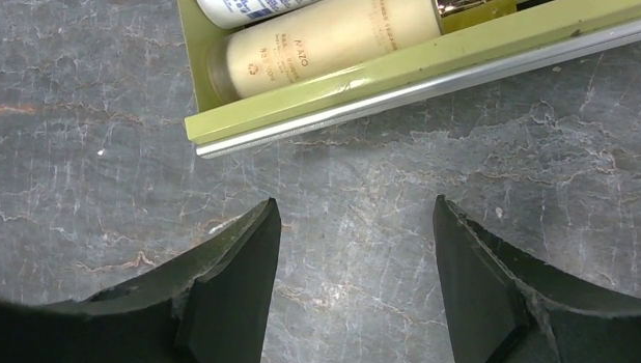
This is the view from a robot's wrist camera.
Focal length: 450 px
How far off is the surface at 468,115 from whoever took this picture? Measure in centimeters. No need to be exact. The depth is 22 centimeters.
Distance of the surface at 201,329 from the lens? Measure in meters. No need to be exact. Depth: 0.08 meters.
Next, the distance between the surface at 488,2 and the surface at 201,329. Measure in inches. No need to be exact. approx 6 inches
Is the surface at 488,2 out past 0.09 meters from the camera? yes
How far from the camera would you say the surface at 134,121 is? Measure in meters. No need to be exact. The camera is 0.32 meters from the surface at 134,121.
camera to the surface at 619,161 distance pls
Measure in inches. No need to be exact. Its depth is about 7 inches.
